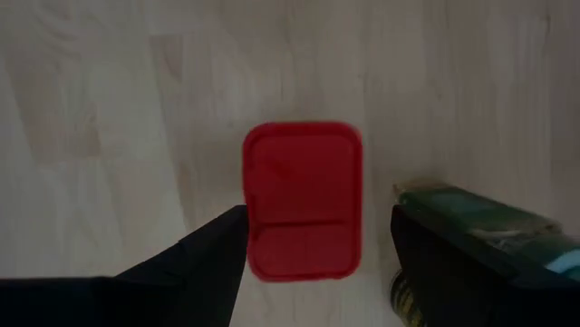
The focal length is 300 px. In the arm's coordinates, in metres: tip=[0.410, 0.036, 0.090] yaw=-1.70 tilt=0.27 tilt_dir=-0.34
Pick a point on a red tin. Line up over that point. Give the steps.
Red tin: pixel (304, 200)
Spot straight below the gripper: (318, 209)
Offset right in the image ≈ -0.006 m
Offset up in the image ≈ 0.004 m
Image right, in the arm's axes = (cos(yaw), sin(yaw)) = (cos(-1.70), sin(-1.70)) = (-0.129, -0.992)
Image up, in the arm's axes = (-sin(yaw), cos(yaw)) = (0.992, -0.129)
Move = offset right × image right + offset up × image up = -0.006 × (-0.129, -0.992) + 0.004 × (0.992, -0.129) = (0.005, 0.005) m
New position = tip + move = (0.410, 0.036) + (0.005, 0.005) = (0.415, 0.041) m
Distance to move = √(0.005² + 0.005²) = 0.007 m
Lined up to begin with (within 0.02 m)? 0.007 < 0.02, so yes
